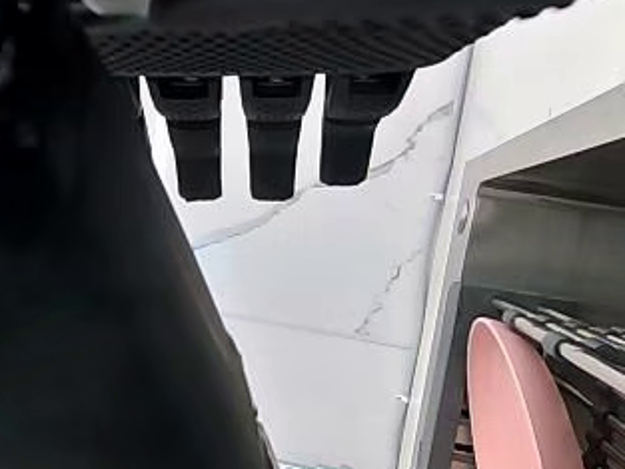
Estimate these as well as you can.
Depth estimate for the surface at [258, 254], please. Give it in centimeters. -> Approx. 62.7 centimeters
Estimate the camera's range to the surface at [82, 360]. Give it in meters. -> Approx. 0.059 meters
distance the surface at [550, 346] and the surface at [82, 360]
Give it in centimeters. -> Approx. 29.1 centimeters
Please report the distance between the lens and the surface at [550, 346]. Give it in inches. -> Approx. 12.3 inches
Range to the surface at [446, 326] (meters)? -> Approx. 0.482 meters
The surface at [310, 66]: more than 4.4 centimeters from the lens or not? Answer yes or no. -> Yes
